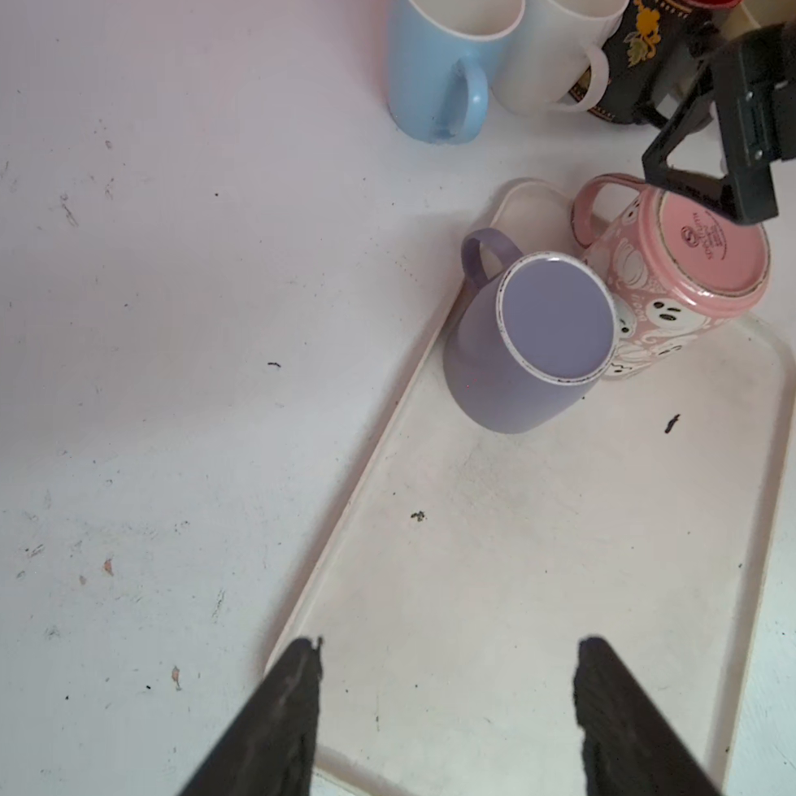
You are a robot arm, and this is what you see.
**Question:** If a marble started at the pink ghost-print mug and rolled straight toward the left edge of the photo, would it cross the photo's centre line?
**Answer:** yes

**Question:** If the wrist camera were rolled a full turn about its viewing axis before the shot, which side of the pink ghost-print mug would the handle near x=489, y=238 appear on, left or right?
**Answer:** left

